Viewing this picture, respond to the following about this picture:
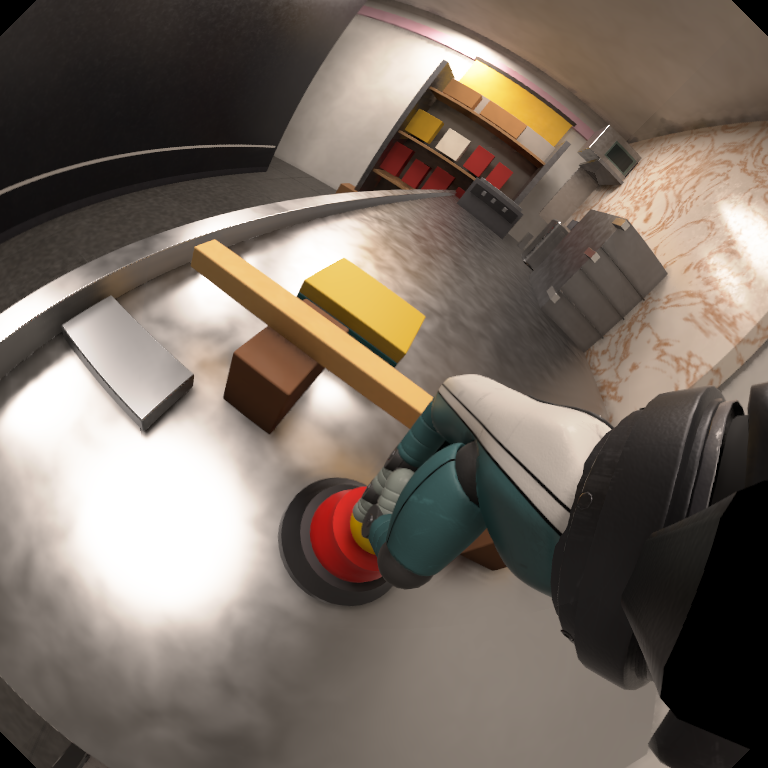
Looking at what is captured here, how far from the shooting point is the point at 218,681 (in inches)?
4.99

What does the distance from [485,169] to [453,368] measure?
11.116ft

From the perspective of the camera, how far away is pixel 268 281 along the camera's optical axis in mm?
267

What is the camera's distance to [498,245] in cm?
192.3

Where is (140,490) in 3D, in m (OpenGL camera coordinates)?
(-0.193, -0.084, -0.184)

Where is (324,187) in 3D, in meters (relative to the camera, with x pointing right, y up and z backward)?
(-0.823, 2.718, -3.676)

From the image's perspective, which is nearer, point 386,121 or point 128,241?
point 128,241

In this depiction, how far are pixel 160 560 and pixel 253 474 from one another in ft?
0.37

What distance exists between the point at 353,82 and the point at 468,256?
12.991ft

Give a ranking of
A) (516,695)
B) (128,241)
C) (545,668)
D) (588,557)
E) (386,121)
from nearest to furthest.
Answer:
(588,557), (516,695), (545,668), (128,241), (386,121)

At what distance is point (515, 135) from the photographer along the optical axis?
2207mm

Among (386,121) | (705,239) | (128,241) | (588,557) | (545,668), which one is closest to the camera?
(588,557)

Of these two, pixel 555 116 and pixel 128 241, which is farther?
pixel 555 116

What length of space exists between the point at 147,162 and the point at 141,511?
2.92m

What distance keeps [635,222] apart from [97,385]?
2.59 m

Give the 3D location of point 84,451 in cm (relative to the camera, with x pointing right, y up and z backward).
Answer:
(-24.6, -5.6, -16.8)

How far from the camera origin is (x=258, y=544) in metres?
0.22

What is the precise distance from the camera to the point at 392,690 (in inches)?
7.01

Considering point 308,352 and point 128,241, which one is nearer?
point 308,352

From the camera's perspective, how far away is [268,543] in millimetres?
221

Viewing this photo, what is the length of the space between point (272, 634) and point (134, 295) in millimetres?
376

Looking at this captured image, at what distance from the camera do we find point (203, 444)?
240mm

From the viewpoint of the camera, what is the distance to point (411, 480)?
0.316 ft
